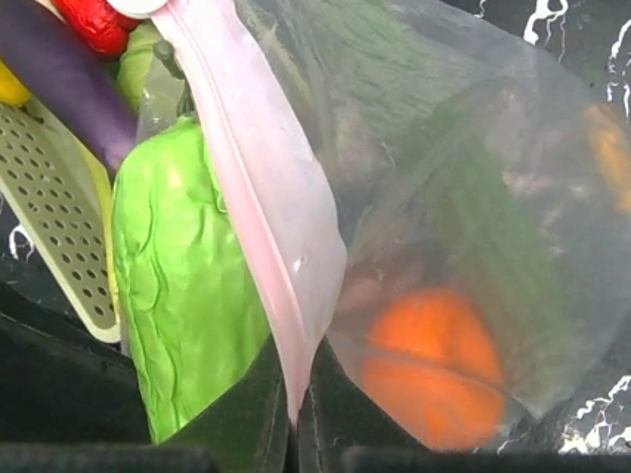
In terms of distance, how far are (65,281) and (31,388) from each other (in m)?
0.257

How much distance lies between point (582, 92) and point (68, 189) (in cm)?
37.4

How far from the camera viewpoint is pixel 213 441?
81 mm

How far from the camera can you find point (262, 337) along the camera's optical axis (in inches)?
5.60

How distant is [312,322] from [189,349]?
3.6 cm

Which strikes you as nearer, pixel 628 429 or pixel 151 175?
pixel 151 175

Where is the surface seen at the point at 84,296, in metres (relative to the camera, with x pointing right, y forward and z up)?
(-0.154, 0.422, -0.040)

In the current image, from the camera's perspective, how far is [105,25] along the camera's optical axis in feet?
1.357

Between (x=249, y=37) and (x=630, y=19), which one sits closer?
(x=249, y=37)

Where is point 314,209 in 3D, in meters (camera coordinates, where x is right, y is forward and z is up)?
(0.000, 0.125, 0.005)

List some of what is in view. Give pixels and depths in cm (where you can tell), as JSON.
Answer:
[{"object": "orange fruit", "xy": [430, 365]}, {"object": "zip-top bag", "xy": [444, 144]}, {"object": "zipper", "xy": [246, 144], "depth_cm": 11.5}]

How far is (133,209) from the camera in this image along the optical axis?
14.2 centimetres

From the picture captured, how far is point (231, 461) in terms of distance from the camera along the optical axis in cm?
7.3

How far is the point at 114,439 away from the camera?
0.188m

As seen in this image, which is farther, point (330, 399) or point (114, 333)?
point (114, 333)

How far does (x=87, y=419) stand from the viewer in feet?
0.599

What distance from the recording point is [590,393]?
404mm

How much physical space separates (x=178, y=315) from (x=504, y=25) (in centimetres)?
36.1
